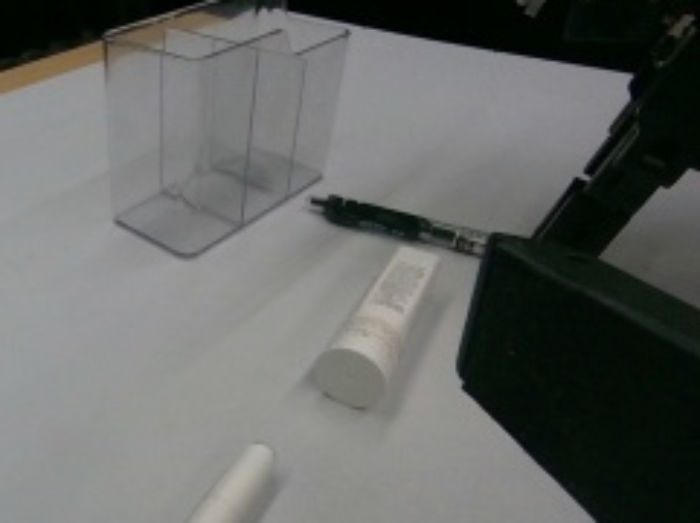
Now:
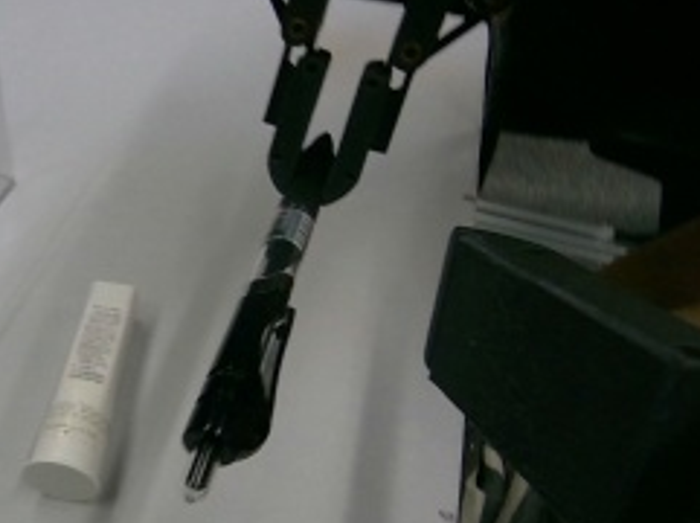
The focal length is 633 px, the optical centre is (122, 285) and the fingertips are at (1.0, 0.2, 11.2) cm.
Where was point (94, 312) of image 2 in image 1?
[399, 264]
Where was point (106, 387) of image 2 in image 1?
[404, 318]
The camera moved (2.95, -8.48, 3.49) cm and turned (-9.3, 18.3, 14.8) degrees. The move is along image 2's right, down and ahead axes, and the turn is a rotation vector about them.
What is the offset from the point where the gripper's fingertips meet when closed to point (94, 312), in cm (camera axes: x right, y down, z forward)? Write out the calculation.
In image 1: (399, 264)
Lens distortion: small
Corrected for the turn = (399, 264) rotated by (9.3, -18.3, -14.8) degrees = (160, 124)
Shift in y = 124 − 312 = -188 px
Pixels from centre = 124 − 285 = -161 px
Depth = (focal length × move down − pixels from centre × move ahead) ÷ shift = (633 × (-8.48) − (-161) × 3.49) ÷ (-188) = (-5367.84 − (-561.89)) ÷ (-188) = -4805.95 ÷ (-188) = 25.6 cm
Right of the camera = (x − centre x) × depth ÷ focal length = (94 − 122) × 25.6 ÷ 633 = -1.1 cm
Down from the camera = (y − centre y) × depth ÷ focal length = (312 − 285) × 25.6 ÷ 633 = 1.1 cm
Offset = (right, down, depth) − fingertips = (-1.1, 1.1, 25.6) − (1.0, 0.2, 11.2) = (-2.1, 0.9, 14.4) cm
Between the fingers? no
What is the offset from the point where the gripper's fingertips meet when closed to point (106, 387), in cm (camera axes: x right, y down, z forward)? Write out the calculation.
In image 1: (404, 318)
Lens distortion: small
Corrected for the turn = (404, 318) rotated by (9.3, -18.3, -14.8) degrees = (175, 173)
Shift in y = 173 − 387 = -214 px
Pixels from centre = 173 − 285 = -112 px
Depth = (focal length × move down − pixels from centre × move ahead) ÷ shift = (633 × (-8.48) − (-112) × 3.49) ÷ (-214) = (-5367.84 − (-390.88)) ÷ (-214) = -4976.96 ÷ (-214) = 23.3 cm
Right of the camera = (x − centre x) × depth ÷ focal length = (106 − 122) × 23.3 ÷ 633 = -0.6 cm
Down from the camera = (y − centre y) × depth ÷ focal length = (387 − 285) × 23.3 ÷ 633 = 3.8 cm
Offset = (right, down, depth) − fingertips = (-0.6, 3.8, 23.3) − (1.0, 0.2, 11.2) = (-1.6, 3.6, 12.1) cm
Between the fingers? no
